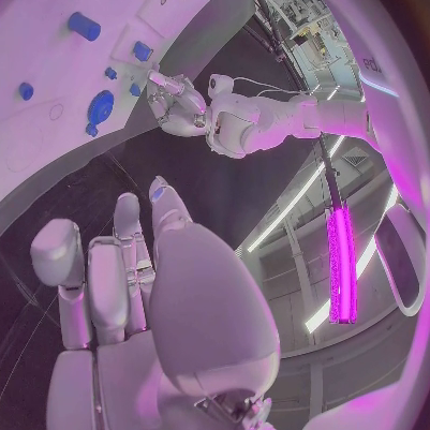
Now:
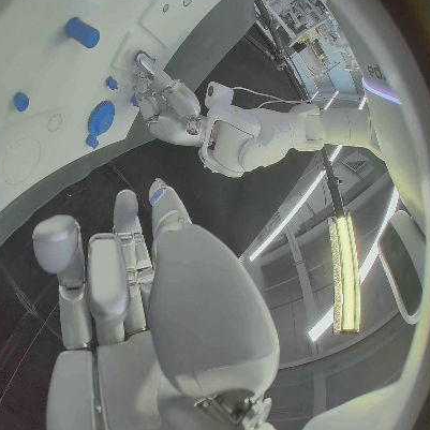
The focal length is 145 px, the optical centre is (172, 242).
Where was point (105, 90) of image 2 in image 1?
[105, 80]
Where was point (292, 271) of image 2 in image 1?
[290, 263]
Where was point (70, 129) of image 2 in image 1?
[70, 118]
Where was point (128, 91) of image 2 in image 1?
[126, 81]
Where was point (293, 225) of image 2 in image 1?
[292, 217]
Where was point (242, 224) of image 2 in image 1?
[241, 214]
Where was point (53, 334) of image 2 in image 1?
[54, 323]
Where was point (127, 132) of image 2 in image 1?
[125, 121]
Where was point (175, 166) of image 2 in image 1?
[173, 156]
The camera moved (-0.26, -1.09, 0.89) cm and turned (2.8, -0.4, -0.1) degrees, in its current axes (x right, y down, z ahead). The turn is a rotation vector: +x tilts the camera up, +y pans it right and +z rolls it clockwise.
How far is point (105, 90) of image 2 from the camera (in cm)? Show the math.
Match in image 1: (105, 80)
Lens distortion: too large to triangulate
Estimated depth: about 17.7 cm
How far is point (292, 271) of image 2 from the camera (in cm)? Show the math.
Match in image 1: (290, 263)
Lens distortion: too large to triangulate
Estimated depth: about 216.0 cm
